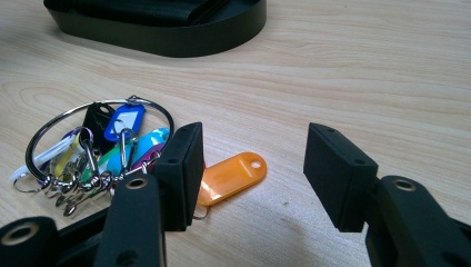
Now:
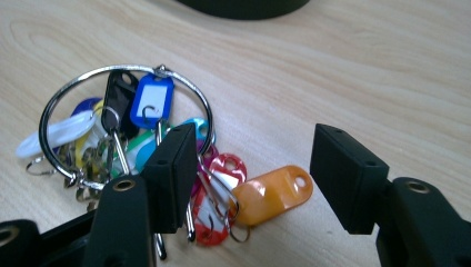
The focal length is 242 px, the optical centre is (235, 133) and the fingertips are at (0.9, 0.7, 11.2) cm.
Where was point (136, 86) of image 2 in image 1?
[112, 113]
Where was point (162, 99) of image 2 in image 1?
[133, 120]
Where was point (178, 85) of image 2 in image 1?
[148, 109]
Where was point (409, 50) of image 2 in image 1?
[349, 50]
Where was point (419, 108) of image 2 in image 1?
[363, 90]
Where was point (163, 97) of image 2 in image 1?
[134, 118]
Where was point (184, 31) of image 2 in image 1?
[155, 72]
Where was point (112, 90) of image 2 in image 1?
[90, 116]
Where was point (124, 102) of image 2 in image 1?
[100, 126]
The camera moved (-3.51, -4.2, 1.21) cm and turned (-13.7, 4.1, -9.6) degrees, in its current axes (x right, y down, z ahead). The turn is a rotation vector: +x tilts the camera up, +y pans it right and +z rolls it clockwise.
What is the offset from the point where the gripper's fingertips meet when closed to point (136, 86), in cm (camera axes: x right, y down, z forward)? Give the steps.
Match in image 1: (112, 113)
Lens distortion: small
Corrected for the turn = (112, 113) rotated by (13.7, -4.1, 9.6) degrees = (92, 26)
Disparity in y = 26 - 86 = -60 px
Pixels from centre = 26 - 133 = -107 px
Depth = (focal length · move down - pixels from centre · move ahead) / disparity = (242 · (-4.2) - (-107) · 1.21) / (-60) = (-1016.4 - (-129.47)) / (-60) = -886.93 / (-60) = 14.8 cm
Right of the camera = (x - centre x) · depth / focal length = (136 - 235) · 14.8 / 242 = -6.1 cm
Down from the camera = (y - centre y) · depth / focal length = (86 - 133) · 14.8 / 242 = -2.9 cm
From the fingertips = (right, down, depth) - fingertips = (-6.1, -2.9, 14.8) - (0.9, 0.7, 11.2) = (-7.0, -3.6, 3.6) cm
If I closed now, would that point be between the fingertips? no
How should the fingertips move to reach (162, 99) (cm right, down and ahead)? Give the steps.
Match in image 1: (133, 120)
Lens distortion: small
Corrected for the turn = (133, 120) rotated by (13.7, -4.1, 9.6) degrees = (115, 38)
Disparity in y = 38 - 99 = -61 px
Pixels from centre = 38 - 133 = -95 px
Depth = (focal length · move down - pixels from centre · move ahead) / disparity = (242 · (-4.2) - (-95) · 1.21) / (-61) = (-1016.4 - (-114.95)) / (-61) = -901.45 / (-61) = 14.8 cm
Right of the camera = (x - centre x) · depth / focal length = (162 - 235) · 14.8 / 242 = -4.5 cm
Down from the camera = (y - centre y) · depth / focal length = (99 - 133) · 14.8 / 242 = -2.1 cm
From the fingertips = (right, down, depth) - fingertips = (-4.5, -2.1, 14.8) - (0.9, 0.7, 11.2) = (-5.4, -2.8, 3.6) cm
If I closed now, would that point be between the fingertips? no
